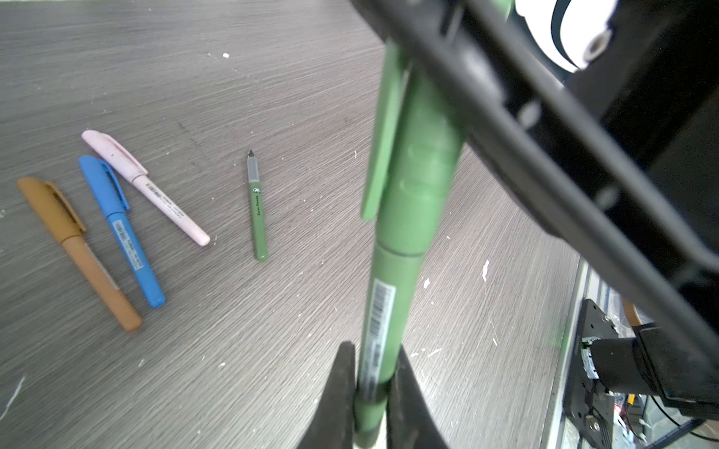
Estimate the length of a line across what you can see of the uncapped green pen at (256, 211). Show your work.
Actual span ≈ 12.7 cm
Edge pixels: (250, 149), (262, 260)
Span in pixels = √((262 - 250)² + (260 - 149)²) = 112 px
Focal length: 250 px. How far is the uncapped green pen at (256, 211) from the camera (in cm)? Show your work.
Distance = focal length × actual span / span in pixels = 250 × 12.7 / 112 = 28.3 cm
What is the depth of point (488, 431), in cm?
27.3
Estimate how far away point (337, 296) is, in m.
0.268
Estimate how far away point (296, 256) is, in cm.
26.8
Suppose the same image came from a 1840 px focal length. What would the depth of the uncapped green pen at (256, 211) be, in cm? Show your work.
Distance = focal length × actual span / span in pixels = 1840 × 12.7 / 112 = 208.6 cm
